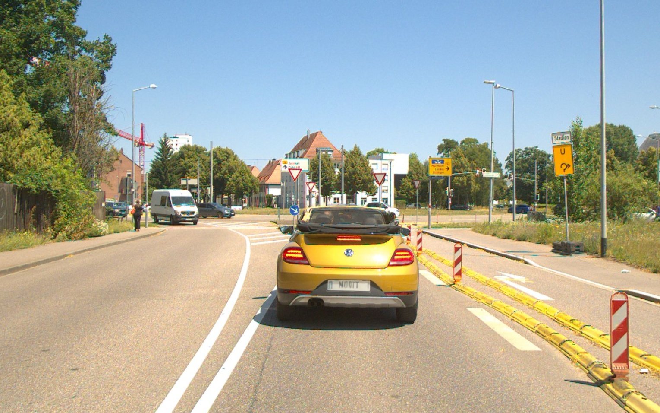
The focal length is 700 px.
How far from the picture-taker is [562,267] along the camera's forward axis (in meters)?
17.3

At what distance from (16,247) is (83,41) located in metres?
22.3

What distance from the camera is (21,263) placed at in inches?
697

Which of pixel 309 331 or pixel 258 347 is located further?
pixel 309 331

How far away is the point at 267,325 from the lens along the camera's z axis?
8.54 meters

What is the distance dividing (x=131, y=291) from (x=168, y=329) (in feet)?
13.6

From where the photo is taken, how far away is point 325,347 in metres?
7.29

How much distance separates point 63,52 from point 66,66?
186 inches

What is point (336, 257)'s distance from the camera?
26.6 ft

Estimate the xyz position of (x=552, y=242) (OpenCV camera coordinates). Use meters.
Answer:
(7.88, 1.20, 24.39)

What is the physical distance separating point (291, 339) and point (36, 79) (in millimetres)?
31533

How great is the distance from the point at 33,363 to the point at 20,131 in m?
25.9

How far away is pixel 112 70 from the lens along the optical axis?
42273mm

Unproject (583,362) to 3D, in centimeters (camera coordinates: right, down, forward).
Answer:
(247, 145, 672)

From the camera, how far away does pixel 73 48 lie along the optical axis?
40.7m

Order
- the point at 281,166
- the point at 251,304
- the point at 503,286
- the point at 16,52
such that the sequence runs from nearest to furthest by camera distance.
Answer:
1. the point at 251,304
2. the point at 503,286
3. the point at 16,52
4. the point at 281,166

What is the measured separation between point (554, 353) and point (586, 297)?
4.63 metres

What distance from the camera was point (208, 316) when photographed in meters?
9.39

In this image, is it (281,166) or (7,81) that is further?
(281,166)

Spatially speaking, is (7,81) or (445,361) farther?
(7,81)

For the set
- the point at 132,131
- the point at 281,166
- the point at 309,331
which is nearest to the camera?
the point at 309,331

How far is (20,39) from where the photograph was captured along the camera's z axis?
3415 centimetres

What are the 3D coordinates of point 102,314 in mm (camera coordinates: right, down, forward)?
(-3190, 1444, 9889)
